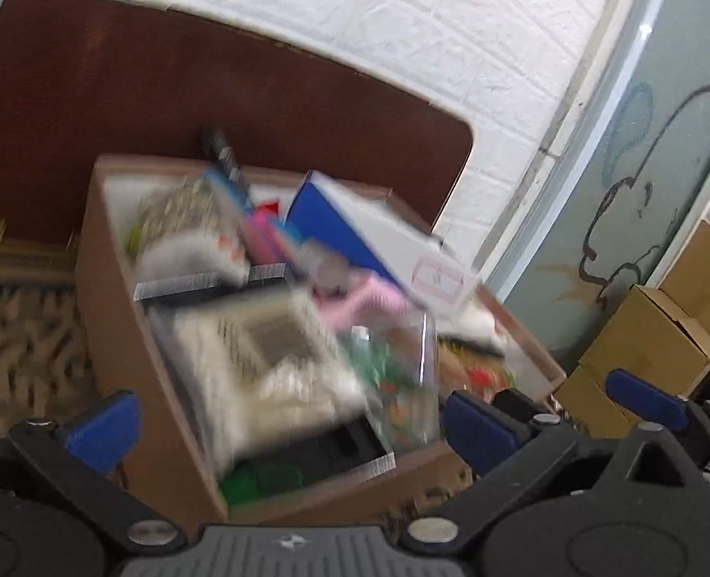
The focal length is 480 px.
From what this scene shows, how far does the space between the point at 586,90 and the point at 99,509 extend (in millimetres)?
746

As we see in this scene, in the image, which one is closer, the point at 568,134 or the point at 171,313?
the point at 171,313

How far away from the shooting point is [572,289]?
977mm

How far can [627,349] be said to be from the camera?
1110mm

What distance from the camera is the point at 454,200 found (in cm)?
62.4

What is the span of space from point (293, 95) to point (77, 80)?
0.579 feet

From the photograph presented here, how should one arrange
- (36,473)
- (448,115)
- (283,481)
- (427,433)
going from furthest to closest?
(448,115) > (427,433) > (283,481) > (36,473)

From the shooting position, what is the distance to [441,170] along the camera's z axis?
1.667 ft

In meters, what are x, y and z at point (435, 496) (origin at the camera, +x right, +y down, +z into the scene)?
(0.067, 0.161, 0.345)

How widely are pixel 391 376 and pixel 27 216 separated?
308 mm

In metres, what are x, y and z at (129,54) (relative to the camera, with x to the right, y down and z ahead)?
(-0.159, -0.170, 0.286)

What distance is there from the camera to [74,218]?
34.0 cm

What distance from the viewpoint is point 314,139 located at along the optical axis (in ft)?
1.341

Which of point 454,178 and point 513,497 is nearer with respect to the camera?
point 513,497

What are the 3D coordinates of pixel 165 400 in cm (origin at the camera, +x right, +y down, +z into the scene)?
(-7.5, 4.6, 17.7)

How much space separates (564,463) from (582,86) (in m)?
0.678

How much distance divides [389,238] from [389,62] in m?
0.266

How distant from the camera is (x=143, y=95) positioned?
1.018ft

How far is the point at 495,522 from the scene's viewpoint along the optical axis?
0.219 feet

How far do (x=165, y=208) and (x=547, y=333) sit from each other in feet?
3.205

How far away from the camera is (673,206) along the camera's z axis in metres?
1.086

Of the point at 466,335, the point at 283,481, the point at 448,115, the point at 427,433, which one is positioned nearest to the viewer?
the point at 283,481

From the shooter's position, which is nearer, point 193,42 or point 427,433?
point 427,433
